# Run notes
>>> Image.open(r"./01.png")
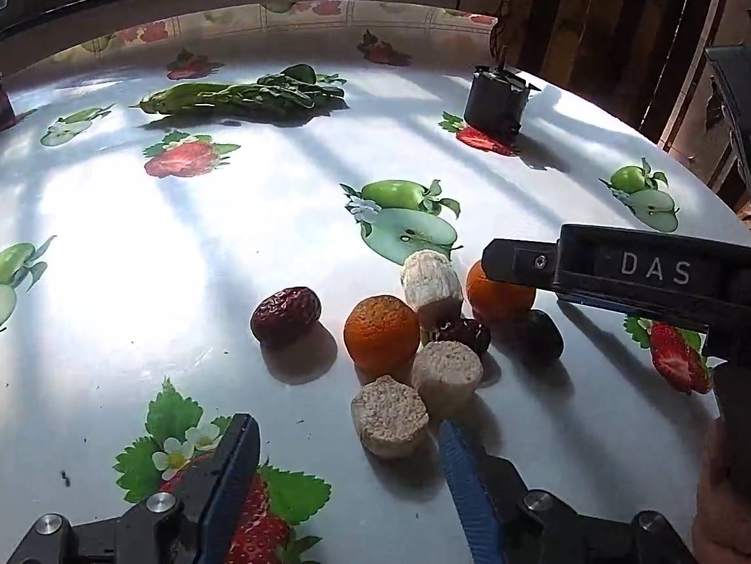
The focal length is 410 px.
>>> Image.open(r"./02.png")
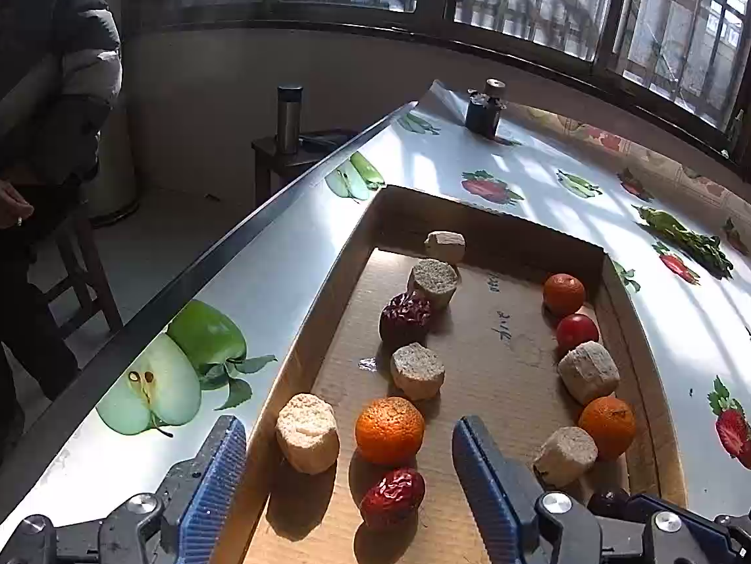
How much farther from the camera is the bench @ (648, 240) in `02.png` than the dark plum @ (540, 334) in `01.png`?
247 millimetres
